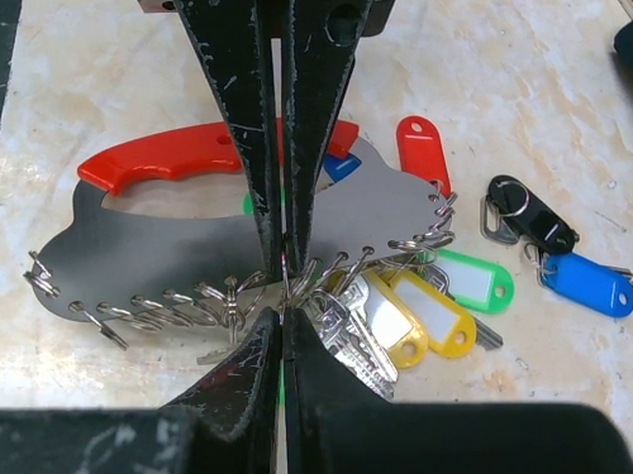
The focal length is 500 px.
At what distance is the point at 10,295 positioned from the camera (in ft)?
0.577

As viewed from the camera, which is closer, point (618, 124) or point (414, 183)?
point (414, 183)

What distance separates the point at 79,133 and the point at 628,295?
0.260m

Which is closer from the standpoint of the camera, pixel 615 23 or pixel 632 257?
pixel 632 257

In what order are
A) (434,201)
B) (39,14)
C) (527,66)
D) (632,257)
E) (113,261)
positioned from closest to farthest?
1. (113,261)
2. (434,201)
3. (39,14)
4. (632,257)
5. (527,66)

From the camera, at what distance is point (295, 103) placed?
4.74 inches

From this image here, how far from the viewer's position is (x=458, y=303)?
0.219 metres

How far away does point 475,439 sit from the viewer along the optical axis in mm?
35

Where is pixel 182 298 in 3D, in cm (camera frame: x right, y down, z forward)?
(-4.3, 2.0, 15.9)

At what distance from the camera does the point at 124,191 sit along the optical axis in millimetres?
196

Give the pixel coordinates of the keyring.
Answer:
(148,257)

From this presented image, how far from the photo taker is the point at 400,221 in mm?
187

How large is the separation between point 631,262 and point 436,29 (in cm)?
15.6

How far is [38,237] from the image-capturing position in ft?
0.608

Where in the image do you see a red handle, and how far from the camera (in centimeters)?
[166,156], 19.7 centimeters

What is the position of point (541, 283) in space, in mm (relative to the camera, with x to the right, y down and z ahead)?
(104, 22, 232)

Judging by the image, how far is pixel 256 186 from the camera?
0.444 ft

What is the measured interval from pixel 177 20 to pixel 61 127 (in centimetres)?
7.6
